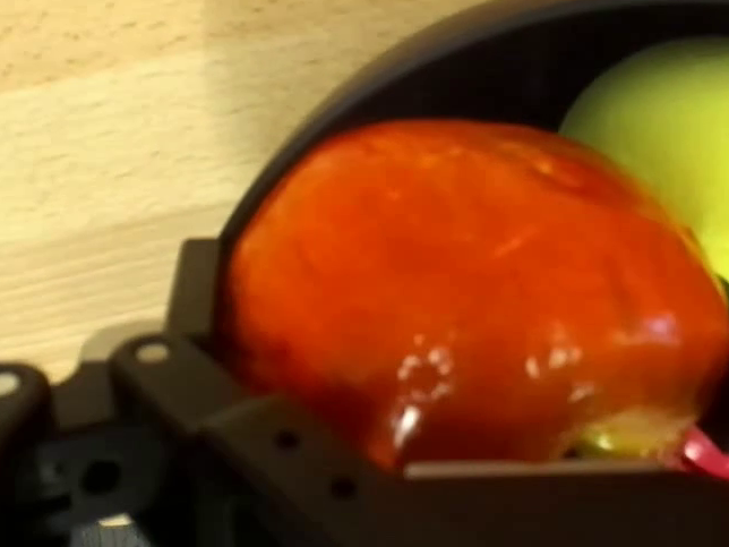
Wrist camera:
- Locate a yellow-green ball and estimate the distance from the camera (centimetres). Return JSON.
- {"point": [723, 148], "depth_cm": 14.9}
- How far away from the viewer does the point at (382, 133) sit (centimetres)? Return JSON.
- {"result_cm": 14.0}
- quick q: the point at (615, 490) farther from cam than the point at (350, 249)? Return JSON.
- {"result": false}
